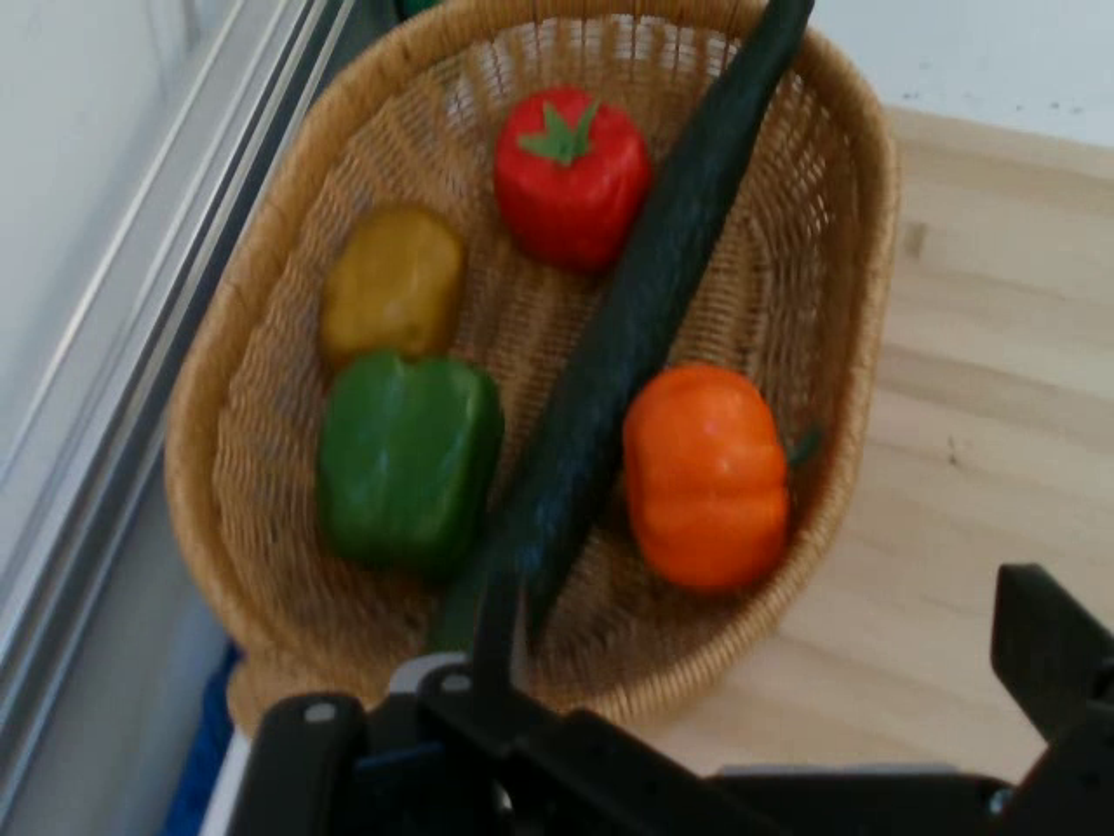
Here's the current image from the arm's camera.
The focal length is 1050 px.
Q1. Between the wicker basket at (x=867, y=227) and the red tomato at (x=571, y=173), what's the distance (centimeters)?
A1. roughly 13 cm

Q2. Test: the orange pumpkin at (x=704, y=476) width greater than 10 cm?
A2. no

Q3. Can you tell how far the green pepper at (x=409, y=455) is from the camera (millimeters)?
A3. 401 mm from the camera.

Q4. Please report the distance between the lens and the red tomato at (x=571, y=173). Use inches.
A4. I'd estimate 18 in.

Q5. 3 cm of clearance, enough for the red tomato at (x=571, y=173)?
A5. no

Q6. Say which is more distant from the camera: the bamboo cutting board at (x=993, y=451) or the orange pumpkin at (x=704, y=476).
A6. The bamboo cutting board is the more distant one.

